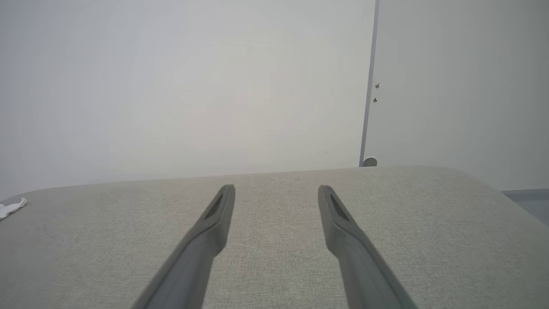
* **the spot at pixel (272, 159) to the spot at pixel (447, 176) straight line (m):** 0.41
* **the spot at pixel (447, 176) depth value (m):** 0.40
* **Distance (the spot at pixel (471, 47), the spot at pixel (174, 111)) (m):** 0.82
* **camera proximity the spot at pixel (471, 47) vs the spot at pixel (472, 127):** spot at pixel (471, 47)
